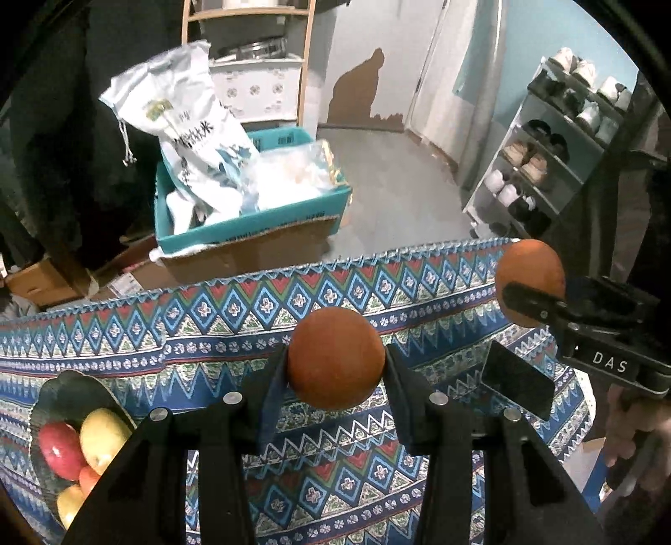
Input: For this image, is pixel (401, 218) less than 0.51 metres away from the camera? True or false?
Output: false
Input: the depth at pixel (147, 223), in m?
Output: 0.594 metres, roughly.
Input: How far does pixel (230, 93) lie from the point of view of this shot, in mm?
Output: Pixel (230, 93) sits about 434 millimetres away.
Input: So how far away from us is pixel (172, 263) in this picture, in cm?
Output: About 37.6 centimetres from the camera.
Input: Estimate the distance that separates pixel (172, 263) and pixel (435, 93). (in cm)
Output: That's roughly 171.4 centimetres.
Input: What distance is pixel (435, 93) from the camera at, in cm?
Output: Around 121.9 centimetres.
